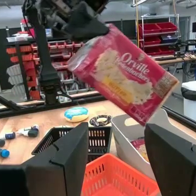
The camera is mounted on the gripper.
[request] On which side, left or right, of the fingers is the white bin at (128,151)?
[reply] Right
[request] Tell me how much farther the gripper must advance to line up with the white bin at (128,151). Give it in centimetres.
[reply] 15.9 cm
